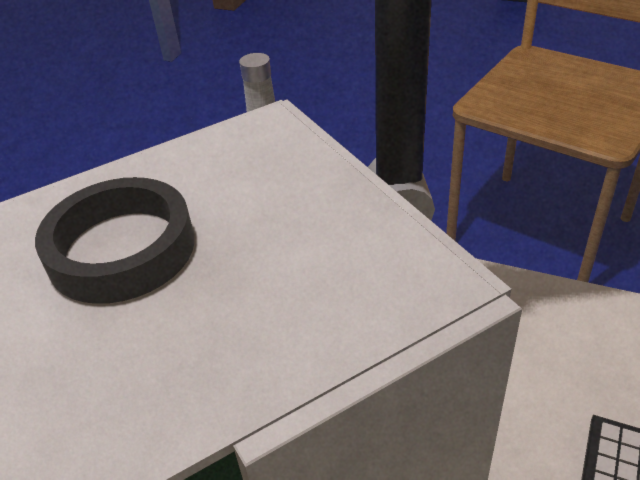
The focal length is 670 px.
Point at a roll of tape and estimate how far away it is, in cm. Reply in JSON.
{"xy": [123, 272], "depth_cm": 40.2}
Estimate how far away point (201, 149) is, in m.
0.536
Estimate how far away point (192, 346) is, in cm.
38.5
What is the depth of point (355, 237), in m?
0.445
